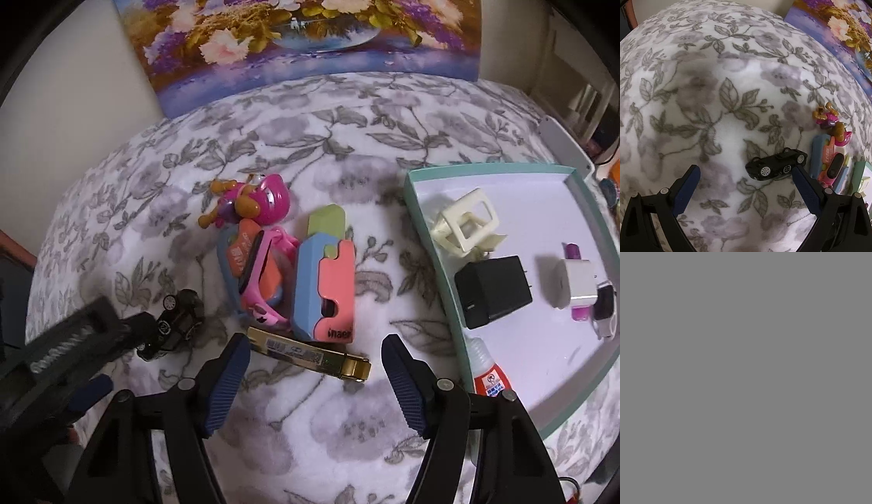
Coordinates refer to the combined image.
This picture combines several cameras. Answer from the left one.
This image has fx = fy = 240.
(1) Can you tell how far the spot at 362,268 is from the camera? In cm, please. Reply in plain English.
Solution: The camera is 17.2 centimeters from the spot at 362,268.
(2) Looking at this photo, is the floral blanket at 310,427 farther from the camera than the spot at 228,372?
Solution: Yep.
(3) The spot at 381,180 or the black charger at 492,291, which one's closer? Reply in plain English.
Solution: The black charger at 492,291, I think.
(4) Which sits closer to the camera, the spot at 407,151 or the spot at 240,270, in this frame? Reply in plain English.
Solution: The spot at 240,270, by the look of it.
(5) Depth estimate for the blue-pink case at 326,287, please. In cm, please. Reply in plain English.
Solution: I'd say 14.3 centimeters.
